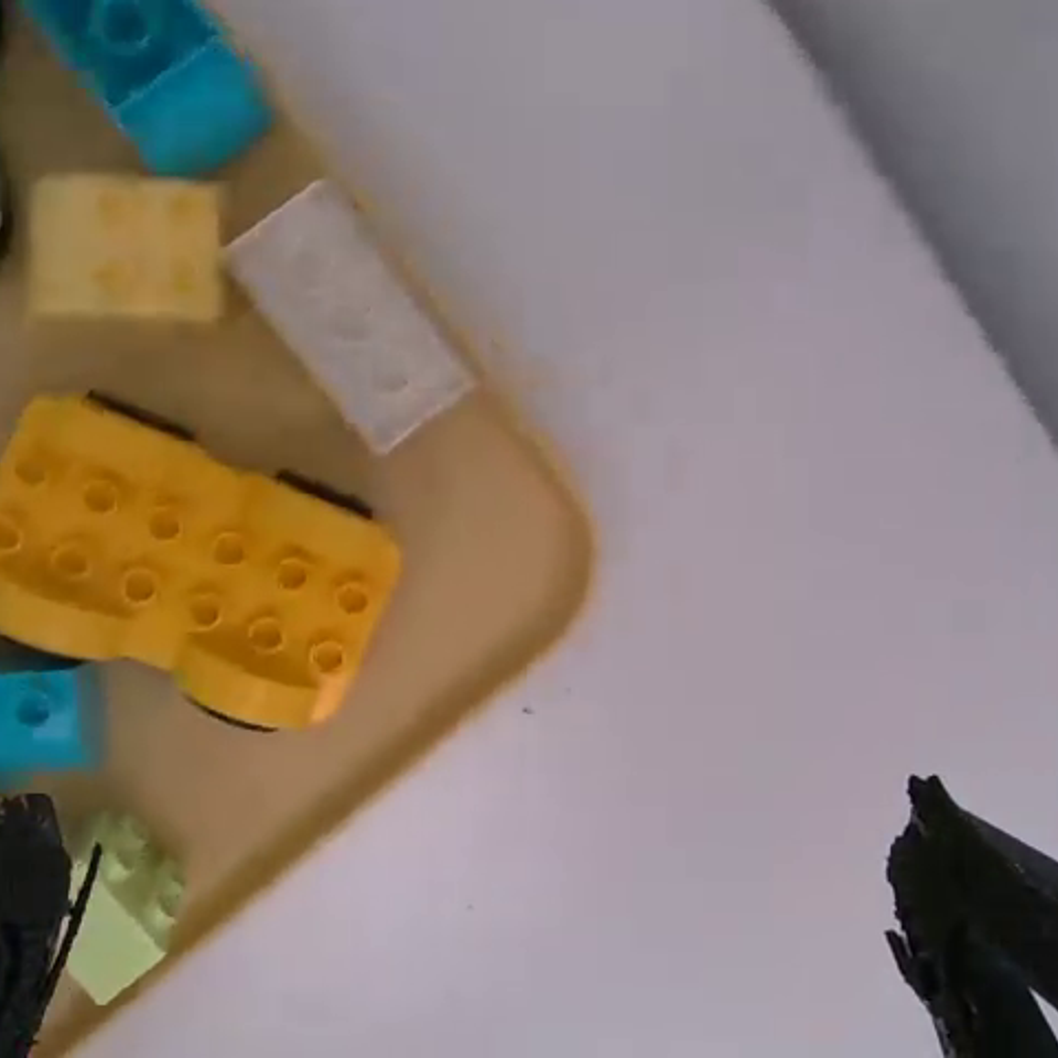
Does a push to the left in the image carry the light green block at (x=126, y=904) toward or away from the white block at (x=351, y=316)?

away from

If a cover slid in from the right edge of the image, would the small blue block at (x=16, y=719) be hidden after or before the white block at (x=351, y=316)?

after

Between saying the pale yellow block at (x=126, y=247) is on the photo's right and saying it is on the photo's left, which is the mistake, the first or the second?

the first

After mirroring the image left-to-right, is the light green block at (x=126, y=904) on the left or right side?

right

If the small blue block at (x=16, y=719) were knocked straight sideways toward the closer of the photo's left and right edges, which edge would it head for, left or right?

left

